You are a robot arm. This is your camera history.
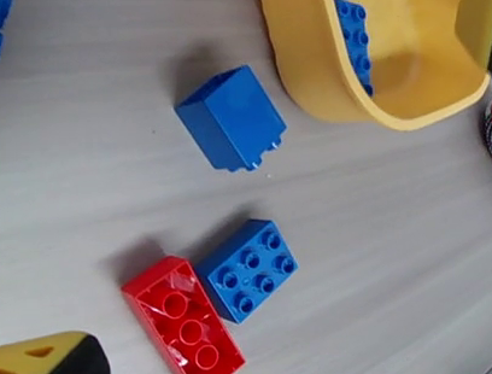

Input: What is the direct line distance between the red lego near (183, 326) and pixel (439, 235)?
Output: 9.5 inches
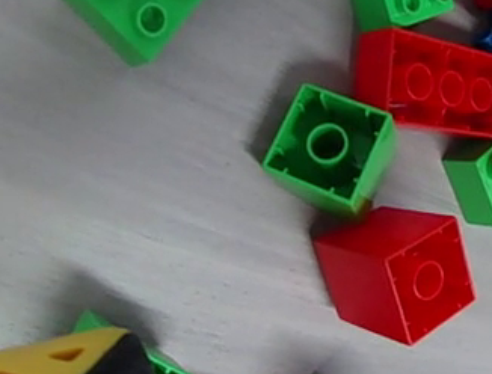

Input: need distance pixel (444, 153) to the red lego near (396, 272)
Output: 2.9 inches
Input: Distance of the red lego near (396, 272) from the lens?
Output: 7.7 inches
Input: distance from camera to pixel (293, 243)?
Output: 8.5 inches
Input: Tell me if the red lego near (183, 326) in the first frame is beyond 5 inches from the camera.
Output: yep
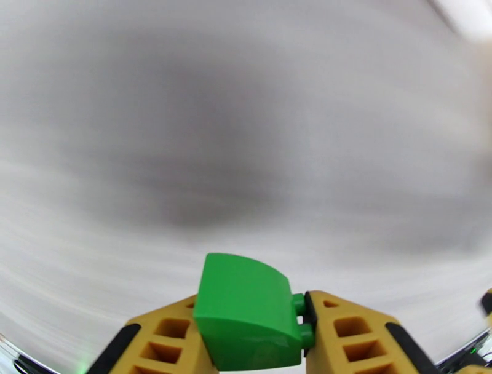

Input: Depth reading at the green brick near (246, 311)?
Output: 2.5 inches
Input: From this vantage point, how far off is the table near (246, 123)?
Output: 4.7 inches
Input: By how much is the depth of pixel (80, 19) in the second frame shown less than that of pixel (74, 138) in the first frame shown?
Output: 1.7 inches
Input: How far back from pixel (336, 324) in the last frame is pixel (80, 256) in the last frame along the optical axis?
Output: 2.0 inches
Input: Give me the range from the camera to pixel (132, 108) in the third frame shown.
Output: 4.3 inches
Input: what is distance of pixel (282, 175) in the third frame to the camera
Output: 5.0 inches
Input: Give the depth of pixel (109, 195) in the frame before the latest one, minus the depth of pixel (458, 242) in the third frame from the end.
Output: -8.5 inches
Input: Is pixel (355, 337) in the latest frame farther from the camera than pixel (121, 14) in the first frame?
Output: nope
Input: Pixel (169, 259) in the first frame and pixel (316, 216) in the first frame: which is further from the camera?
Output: pixel (316, 216) in the first frame
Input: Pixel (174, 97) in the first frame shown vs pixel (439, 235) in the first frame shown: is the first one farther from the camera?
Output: nope
